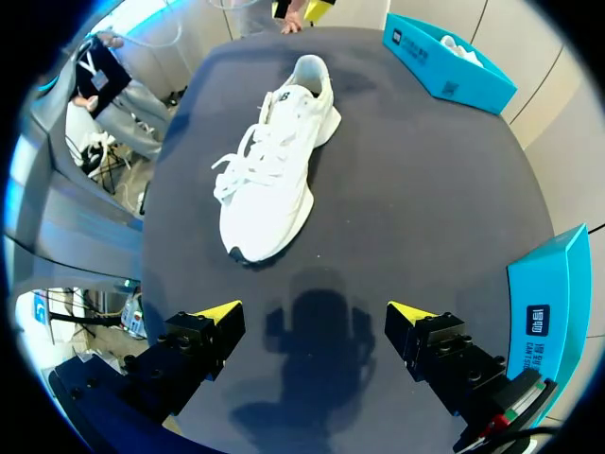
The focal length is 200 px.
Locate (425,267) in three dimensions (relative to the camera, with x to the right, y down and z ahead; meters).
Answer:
(0.150, 0.047, 0.238)

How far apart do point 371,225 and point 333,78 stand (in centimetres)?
35.4

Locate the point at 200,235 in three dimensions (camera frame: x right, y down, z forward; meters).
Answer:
(-0.169, 0.003, 0.258)

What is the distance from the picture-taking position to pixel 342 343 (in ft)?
0.712

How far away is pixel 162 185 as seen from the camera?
0.938ft

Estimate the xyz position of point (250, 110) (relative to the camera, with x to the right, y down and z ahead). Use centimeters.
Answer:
(-12.8, -24.2, 32.4)

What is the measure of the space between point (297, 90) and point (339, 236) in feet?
0.663

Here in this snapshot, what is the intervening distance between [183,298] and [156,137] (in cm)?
186.5

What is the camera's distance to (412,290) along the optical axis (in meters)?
0.231

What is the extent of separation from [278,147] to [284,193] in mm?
56

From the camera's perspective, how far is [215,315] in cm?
8.1

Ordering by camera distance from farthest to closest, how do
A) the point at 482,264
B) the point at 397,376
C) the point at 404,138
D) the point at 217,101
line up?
1. the point at 217,101
2. the point at 404,138
3. the point at 482,264
4. the point at 397,376

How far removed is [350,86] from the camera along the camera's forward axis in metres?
0.338

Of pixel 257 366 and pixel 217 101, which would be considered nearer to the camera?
pixel 257 366

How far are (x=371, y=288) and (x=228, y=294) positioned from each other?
184mm

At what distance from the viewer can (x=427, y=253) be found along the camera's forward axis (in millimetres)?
243

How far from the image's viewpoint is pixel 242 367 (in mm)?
208

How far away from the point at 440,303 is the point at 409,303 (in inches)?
2.04

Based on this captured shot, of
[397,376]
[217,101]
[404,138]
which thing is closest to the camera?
[397,376]

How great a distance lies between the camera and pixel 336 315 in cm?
22.7

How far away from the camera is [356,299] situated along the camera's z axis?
23.1 centimetres

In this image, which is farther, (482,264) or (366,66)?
(366,66)

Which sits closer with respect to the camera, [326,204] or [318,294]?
[318,294]
